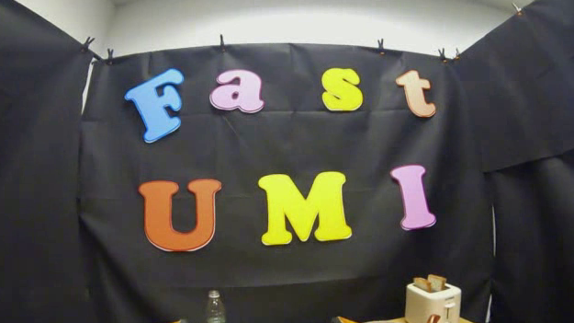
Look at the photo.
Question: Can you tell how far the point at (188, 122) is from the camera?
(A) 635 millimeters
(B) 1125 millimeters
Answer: B

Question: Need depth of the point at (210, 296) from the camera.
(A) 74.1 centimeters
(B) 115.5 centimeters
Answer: A

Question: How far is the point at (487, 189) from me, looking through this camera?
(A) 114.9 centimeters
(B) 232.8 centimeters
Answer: A

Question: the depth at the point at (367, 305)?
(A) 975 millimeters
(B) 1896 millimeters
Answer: A

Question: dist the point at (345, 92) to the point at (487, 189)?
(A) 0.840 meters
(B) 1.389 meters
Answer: A

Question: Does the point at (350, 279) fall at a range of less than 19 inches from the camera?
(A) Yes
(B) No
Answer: B

